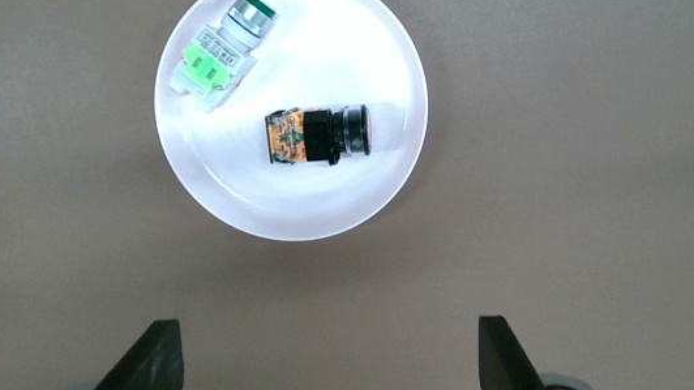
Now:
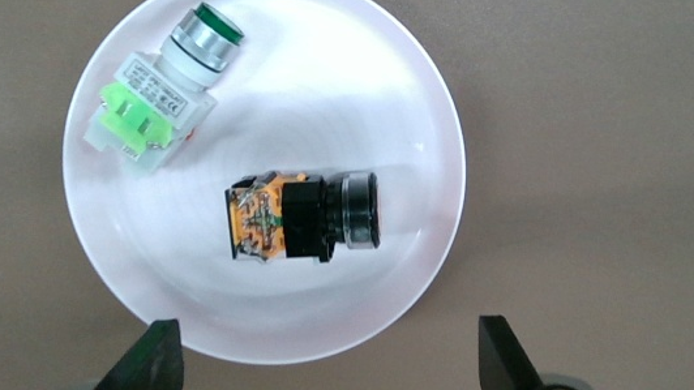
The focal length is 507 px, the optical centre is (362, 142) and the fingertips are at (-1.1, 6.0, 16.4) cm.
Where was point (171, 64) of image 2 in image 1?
[228, 32]
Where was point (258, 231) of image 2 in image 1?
[287, 144]
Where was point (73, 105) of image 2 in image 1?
[162, 61]
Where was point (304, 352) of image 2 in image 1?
[317, 232]
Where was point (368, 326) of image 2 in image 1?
[361, 215]
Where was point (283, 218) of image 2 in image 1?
[304, 134]
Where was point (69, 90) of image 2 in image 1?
[157, 53]
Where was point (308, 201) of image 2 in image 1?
[321, 122]
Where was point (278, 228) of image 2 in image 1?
[301, 141]
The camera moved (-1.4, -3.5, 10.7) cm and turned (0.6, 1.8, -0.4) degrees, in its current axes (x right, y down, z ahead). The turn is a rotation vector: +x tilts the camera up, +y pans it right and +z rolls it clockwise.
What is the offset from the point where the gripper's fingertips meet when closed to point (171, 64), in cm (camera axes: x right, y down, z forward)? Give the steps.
Match in image 1: (228, 32)
Lens distortion: small
With the camera's turn undone = (228, 32) rotated by (-0.6, -1.8, 0.4) degrees = (212, 36)
Disparity in x = 212 − 171 = 41 px
Pixels from centre = 212 − 362 = -150 px
Depth = (focal length × move right − pixels from centre × move ahead) ÷ disparity = (507 × (-1.4) − (-150) × 10.7) ÷ 41 = (-709.8 − (-1605)) ÷ 41 = 895.2 ÷ 41 = 21.8 cm
Right of the camera = (x − centre x) × depth ÷ focal length = (171 − 362) × 21.8 ÷ 507 = -8.2 cm
Down from the camera = (y − centre y) × depth ÷ focal length = (64 − 142) × 21.8 ÷ 507 = -3.4 cm
Offset = (right, down, depth) − fingertips = (-8.2, -3.4, 21.8) − (-1.1, 6.0, 16.4) = (-7.1, -9.4, 5.4) cm
Between the fingers? no
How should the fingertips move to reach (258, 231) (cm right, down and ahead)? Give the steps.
Match in image 1: (287, 144)
Lens distortion: small
With the camera's turn undone = (287, 144) rotated by (-0.6, -1.8, 0.4) degrees = (271, 149)
Disparity in y = 149 − 231 = -82 px
Pixels from centre = 149 − 142 = 7 px
Depth = (focal length × move down − pixels from centre × move ahead) ÷ disparity = (507 × (-3.5) − 7 × 10.7) ÷ (-82) = (-1774.5 − 74.9) ÷ (-82) = -1849.4 ÷ (-82) = 22.6 cm
Right of the camera = (x − centre x) × depth ÷ focal length = (258 − 362) × 22.6 ÷ 507 = -4.6 cm
Down from the camera = (y − centre y) × depth ÷ focal length = (231 − 142) × 22.6 ÷ 507 = 4.0 cm
Offset = (right, down, depth) − fingertips = (-4.6, 4.0, 22.6) − (-1.1, 6.0, 16.4) = (-3.5, -2.0, 6.2) cm
Between the fingers? no
